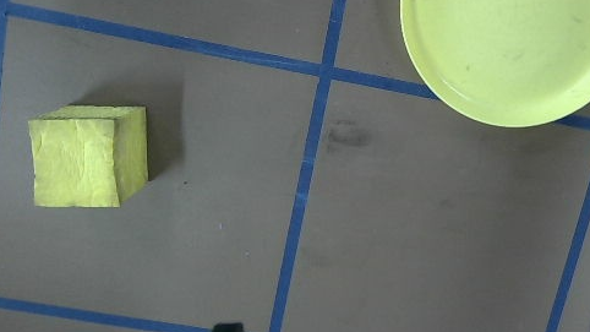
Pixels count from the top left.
Suppose the image is mirrored so that its left and right trade places. Is the yellow plate located at (523,0) then on the right or left side?
Answer:
left
Should the camera swing left or right to carry the yellow plate located at (523,0) away from the centre of the view?
Answer:
left
If a lid made to fit the yellow plate located at (523,0) were put over the yellow block located at (87,157), would it be too small?
Answer:
no
If the yellow block located at (87,157) were pushed to the left in the image, would it end up nearer the photo's centre?
Answer:
no
Stitching this image onto the right end of a panorama, would the yellow block located at (87,157) sit nearer the stitch line than the far edge?
Answer:
yes
